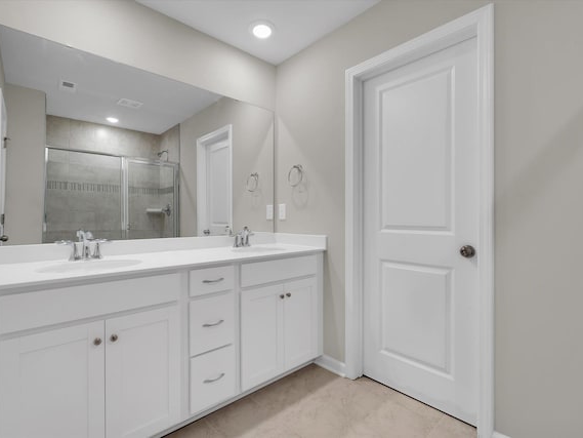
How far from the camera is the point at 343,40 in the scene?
2157 millimetres

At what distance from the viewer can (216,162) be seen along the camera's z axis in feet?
7.70

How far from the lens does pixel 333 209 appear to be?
2.20 meters

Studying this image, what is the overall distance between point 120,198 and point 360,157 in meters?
1.54

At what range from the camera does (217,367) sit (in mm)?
1634

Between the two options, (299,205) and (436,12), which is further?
(299,205)

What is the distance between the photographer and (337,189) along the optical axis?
2174 mm

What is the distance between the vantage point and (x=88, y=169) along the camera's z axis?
1788 millimetres

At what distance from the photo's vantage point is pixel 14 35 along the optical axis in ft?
4.96

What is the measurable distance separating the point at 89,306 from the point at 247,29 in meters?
1.97

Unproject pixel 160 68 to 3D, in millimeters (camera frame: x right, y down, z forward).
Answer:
(-846, -971, 2006)

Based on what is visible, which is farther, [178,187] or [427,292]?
[178,187]

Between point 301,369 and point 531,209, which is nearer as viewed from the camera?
point 531,209

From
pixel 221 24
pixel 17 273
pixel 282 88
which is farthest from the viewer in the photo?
pixel 282 88

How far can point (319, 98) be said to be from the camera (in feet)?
7.57

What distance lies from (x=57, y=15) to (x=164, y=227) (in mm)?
1261

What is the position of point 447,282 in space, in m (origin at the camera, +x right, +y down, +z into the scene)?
(0.85, 0.35, 1.74)

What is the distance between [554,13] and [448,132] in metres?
0.60

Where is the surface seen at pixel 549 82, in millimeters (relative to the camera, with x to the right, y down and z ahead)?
(1081, -571, 1352)

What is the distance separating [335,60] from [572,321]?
1.95 m

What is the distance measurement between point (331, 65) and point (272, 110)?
630 mm

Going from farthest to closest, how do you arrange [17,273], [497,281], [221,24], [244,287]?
[221,24], [244,287], [497,281], [17,273]

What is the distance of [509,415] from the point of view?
4.77 feet
